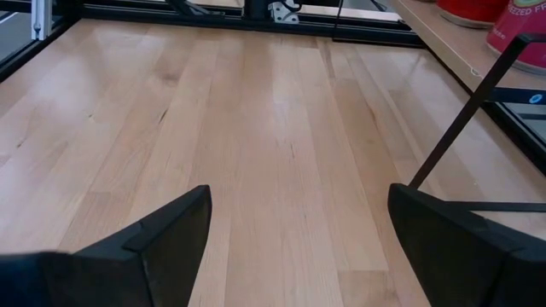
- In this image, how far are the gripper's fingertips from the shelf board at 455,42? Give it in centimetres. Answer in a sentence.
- From the end effector fingertips to the shelf board at 455,42 it is 22.0cm.
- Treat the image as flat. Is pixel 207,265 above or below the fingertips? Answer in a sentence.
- Pixel 207,265 appears below the fingertips in the image.
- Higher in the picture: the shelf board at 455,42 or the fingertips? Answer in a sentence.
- The shelf board at 455,42 is higher in the picture.
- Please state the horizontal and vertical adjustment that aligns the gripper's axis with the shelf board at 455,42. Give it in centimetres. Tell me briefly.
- Shift 14.3cm right and 6.1cm up.
